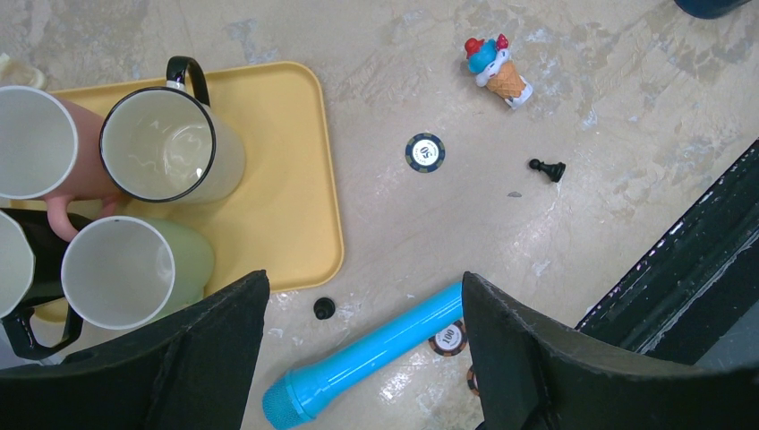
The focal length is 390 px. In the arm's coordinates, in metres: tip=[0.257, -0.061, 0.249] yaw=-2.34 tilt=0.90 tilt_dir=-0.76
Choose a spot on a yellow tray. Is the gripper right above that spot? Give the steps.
Yellow tray: at (269, 227)
Going straight down, the gripper lands at: (376, 256)
Gap right in the image ≈ -0.106 m
Gap up in the image ≈ 0.027 m
Image right, in the arm's axes = (cos(yaw), sin(yaw)) = (cos(-2.34), sin(-2.34)) = (-0.696, -0.718)
Image up, in the arm's axes = (-sin(yaw), cos(yaw)) = (0.718, -0.696)
Move = gap right · image right + gap up · image up = -0.106 · (-0.696, -0.718) + 0.027 · (0.718, -0.696) = (0.093, 0.057) m
New position = tip + move = (0.257, -0.061) + (0.093, 0.057) = (0.350, -0.004) m
Distance to move = √(0.093² + 0.057²) = 0.109 m
Lined up (within 0.02 m)? 0.109 ≥ 0.02, so no
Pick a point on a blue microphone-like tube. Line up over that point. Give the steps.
Blue microphone-like tube: at (299, 396)
Going straight down, the gripper lands at: (376, 256)
Gap right in the image ≈ -0.066 m
Gap up in the image ≈ -0.121 m
Image right, in the arm's axes = (cos(yaw), sin(yaw)) = (cos(-2.34), sin(-2.34)) = (-0.696, -0.718)
Image up, in the arm's axes = (-sin(yaw), cos(yaw)) = (0.718, -0.696)
Move = gap right · image right + gap up · image up = -0.066 · (-0.696, -0.718) + (-0.121) · (0.718, -0.696) = (-0.041, 0.132) m
New position = tip + move = (0.257, -0.061) + (-0.041, 0.132) = (0.216, 0.071) m
Distance to move = √((-0.041)² + 0.132²) = 0.138 m
Lined up before the move (within 0.02 m)? 0.138 ≥ 0.02, so no
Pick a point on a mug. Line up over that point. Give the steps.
Mug: at (51, 166)
Going straight down, the gripper lands at: (376, 256)
Gap right in the image ≈ -0.249 m
Gap up in the image ≈ 0.070 m
Image right, in the arm's axes = (cos(yaw), sin(yaw)) = (cos(-2.34), sin(-2.34)) = (-0.696, -0.718)
Image up, in the arm's axes = (-sin(yaw), cos(yaw)) = (0.718, -0.696)
Move = gap right · image right + gap up · image up = -0.249 · (-0.696, -0.718) + 0.070 · (0.718, -0.696) = (0.224, 0.130) m
New position = tip + move = (0.257, -0.061) + (0.224, 0.130) = (0.481, 0.069) m
Distance to move = √(0.224² + 0.130²) = 0.259 m
Lined up before the move (within 0.02 m)? 0.259 ≥ 0.02, so no
